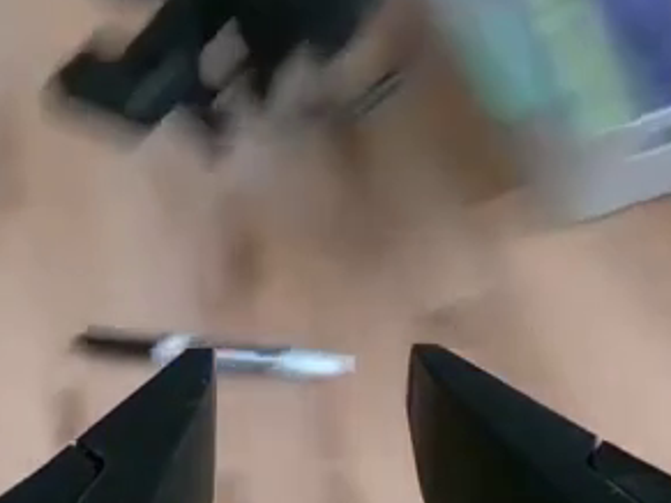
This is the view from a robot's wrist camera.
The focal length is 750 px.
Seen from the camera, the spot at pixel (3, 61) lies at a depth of 0.506 m.
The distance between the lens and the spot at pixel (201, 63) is 0.336 m.
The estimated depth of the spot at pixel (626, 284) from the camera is 0.365 m.
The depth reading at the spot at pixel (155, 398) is 0.085 m.
